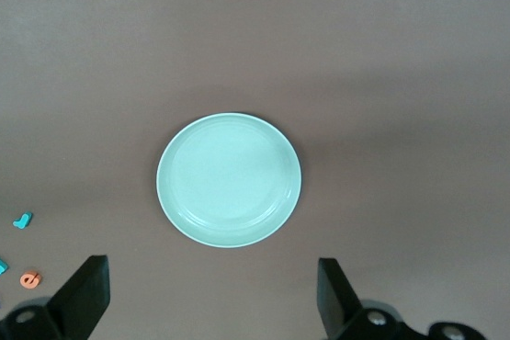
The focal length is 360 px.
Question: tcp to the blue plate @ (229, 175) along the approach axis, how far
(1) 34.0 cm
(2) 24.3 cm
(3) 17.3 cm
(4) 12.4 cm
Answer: 1

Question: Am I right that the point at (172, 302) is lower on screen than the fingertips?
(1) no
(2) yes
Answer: 2

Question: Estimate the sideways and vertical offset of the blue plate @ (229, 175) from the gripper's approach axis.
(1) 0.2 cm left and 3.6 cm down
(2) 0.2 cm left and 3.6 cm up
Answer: 1

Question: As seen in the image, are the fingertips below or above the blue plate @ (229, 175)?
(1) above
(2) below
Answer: 2

